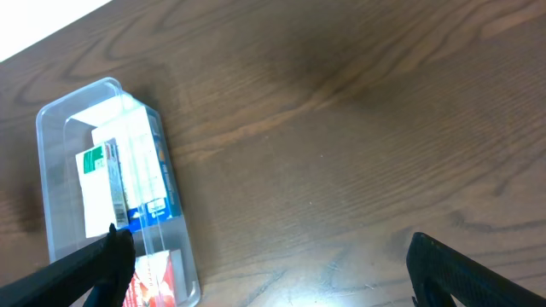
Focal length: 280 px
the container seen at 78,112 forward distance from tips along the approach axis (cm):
30.0
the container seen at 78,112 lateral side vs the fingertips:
left
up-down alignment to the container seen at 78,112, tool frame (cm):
down by 3.7
